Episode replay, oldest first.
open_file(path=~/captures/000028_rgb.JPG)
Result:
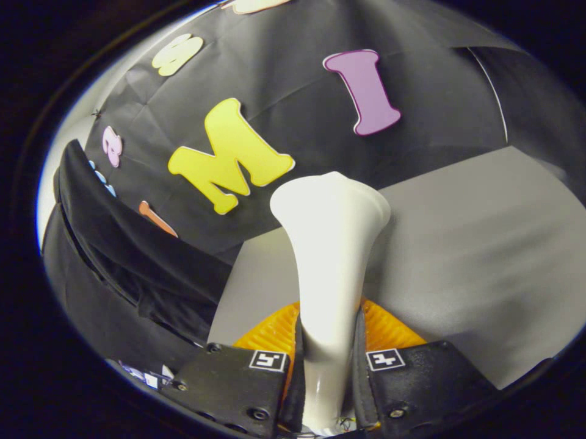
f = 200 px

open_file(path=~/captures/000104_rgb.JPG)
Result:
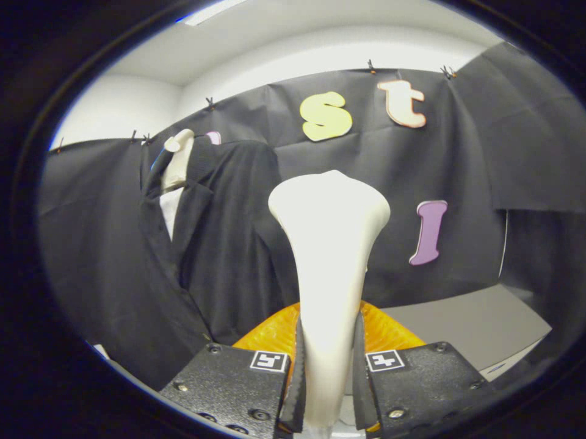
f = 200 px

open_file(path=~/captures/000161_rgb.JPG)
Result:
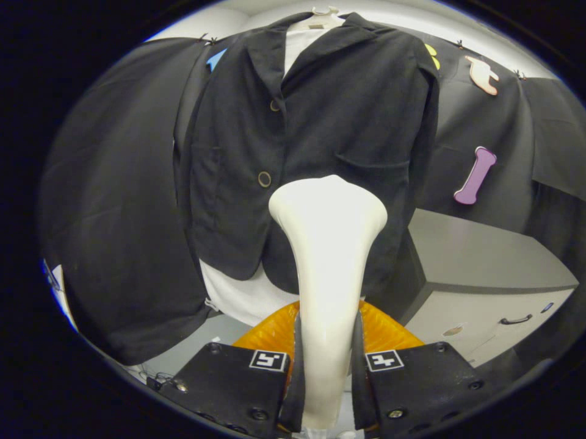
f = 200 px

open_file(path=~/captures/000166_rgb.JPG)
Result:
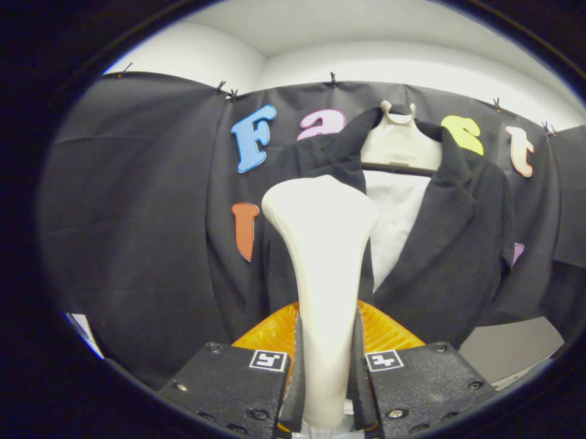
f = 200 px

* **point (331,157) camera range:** 23.8cm.
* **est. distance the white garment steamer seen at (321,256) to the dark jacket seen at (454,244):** 19.0cm.
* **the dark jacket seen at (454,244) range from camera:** 18.5cm.
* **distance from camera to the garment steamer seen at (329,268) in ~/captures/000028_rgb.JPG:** 11.7cm.
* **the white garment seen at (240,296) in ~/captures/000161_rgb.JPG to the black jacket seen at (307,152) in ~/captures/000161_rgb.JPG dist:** 31.4cm.
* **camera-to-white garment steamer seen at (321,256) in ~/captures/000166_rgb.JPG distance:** 11.9cm.
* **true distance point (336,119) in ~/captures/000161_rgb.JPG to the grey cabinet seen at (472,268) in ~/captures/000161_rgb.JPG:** 30.5cm.
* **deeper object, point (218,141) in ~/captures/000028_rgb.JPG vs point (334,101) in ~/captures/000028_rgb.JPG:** Point (218,141) in ~/captures/000028_rgb.JPG.
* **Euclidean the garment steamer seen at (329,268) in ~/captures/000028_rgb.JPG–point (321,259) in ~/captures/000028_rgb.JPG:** 0.8cm.
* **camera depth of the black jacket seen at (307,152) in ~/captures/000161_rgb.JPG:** 25.1cm.
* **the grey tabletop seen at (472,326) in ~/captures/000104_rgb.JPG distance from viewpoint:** 23.7cm.
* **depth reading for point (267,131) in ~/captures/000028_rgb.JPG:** 45.7cm.
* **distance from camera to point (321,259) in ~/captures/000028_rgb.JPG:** 12.0cm.
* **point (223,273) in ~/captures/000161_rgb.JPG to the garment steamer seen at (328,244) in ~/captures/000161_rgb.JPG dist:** 29.5cm.
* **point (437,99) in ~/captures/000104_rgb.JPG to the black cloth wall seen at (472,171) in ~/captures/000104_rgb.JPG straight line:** 38.2cm.
